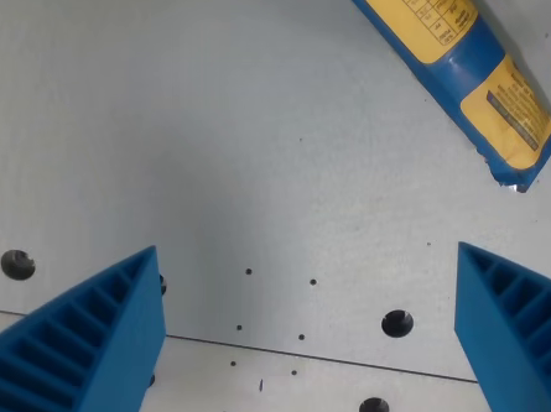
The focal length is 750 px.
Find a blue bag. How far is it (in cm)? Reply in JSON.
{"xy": [448, 50], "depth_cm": 33.2}
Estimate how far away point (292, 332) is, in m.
0.426
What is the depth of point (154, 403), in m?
0.447
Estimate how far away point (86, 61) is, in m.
0.362
